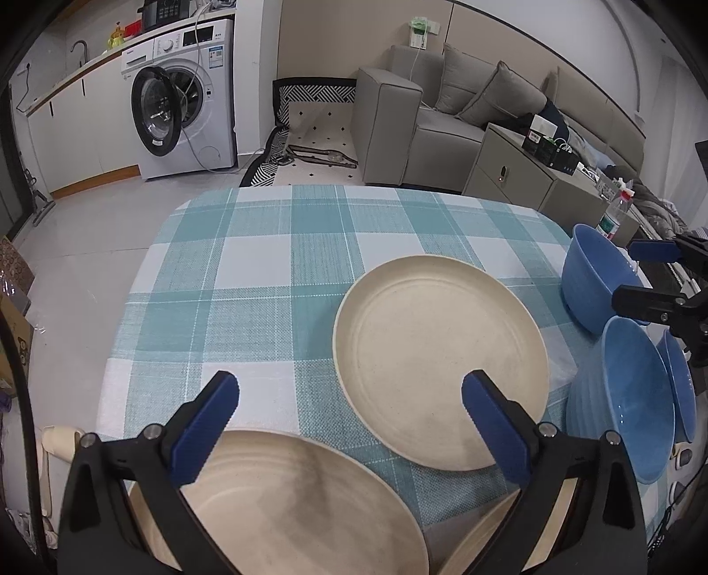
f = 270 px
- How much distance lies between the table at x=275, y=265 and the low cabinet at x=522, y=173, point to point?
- 81.0 cm
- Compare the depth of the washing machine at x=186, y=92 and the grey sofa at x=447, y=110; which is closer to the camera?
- the washing machine
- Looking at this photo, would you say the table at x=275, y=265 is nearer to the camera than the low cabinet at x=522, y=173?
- yep
